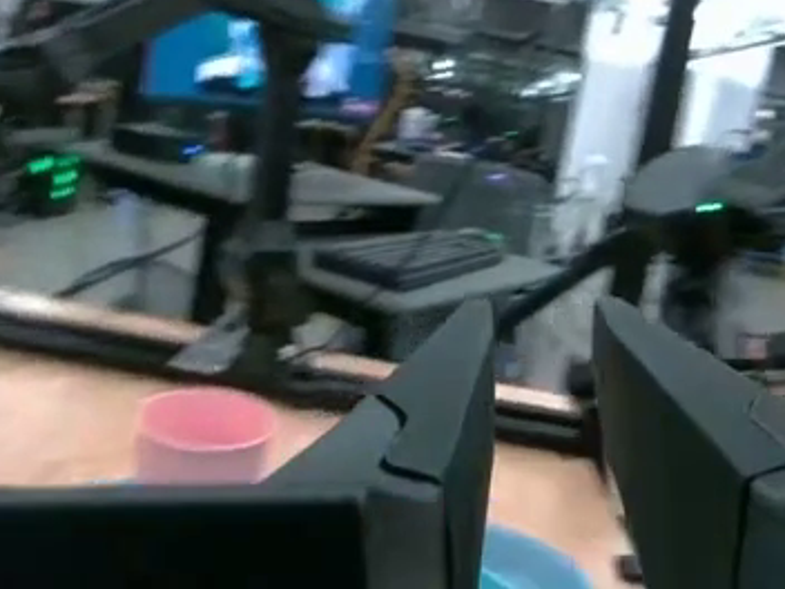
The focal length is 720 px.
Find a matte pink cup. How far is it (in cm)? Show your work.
Pixel: (204, 425)
Edge pixels: (137, 436), (270, 436)
Apparent size = 270 - 137 = 133 px
Actual size ~ 7.7 cm
Depth = focal length * actual size / apparent size = 720 * 7.7 / 133 = 41.7 cm
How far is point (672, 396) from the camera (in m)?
0.07
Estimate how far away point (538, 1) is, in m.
5.10
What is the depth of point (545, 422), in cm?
79.5
